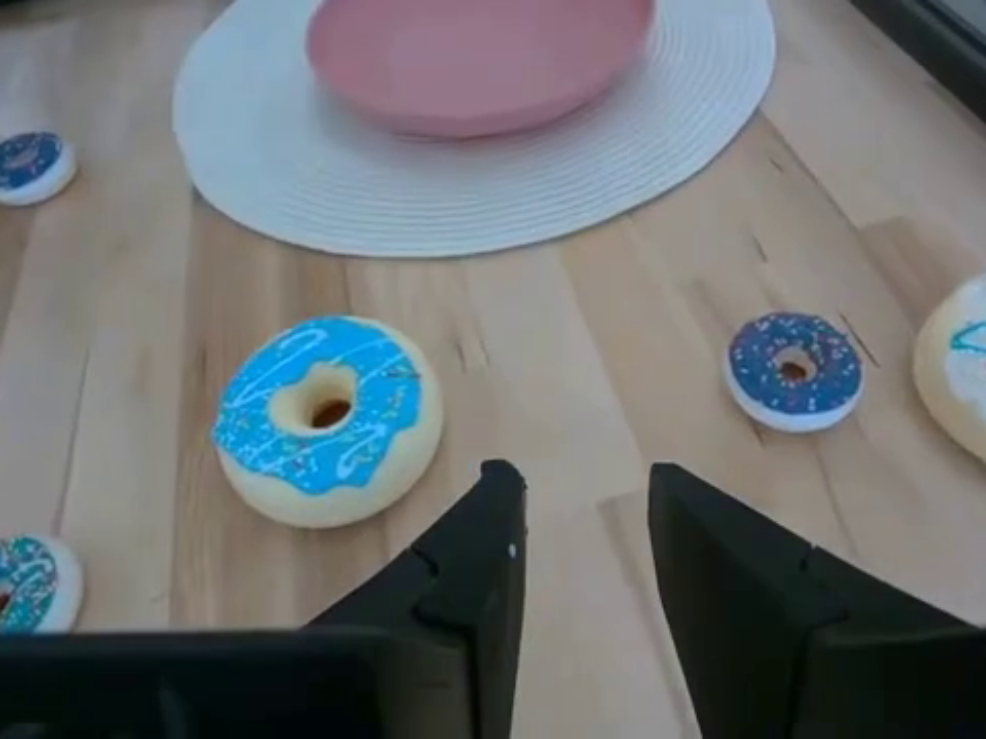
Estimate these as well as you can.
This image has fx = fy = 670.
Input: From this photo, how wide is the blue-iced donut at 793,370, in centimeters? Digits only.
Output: 4.7
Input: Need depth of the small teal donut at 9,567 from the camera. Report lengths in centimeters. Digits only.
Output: 22.6
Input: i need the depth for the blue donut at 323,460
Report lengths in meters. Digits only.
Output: 0.223
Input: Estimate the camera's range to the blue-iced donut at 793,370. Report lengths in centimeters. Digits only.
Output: 24.5
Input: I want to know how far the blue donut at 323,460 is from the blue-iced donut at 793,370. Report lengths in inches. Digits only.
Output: 6.7
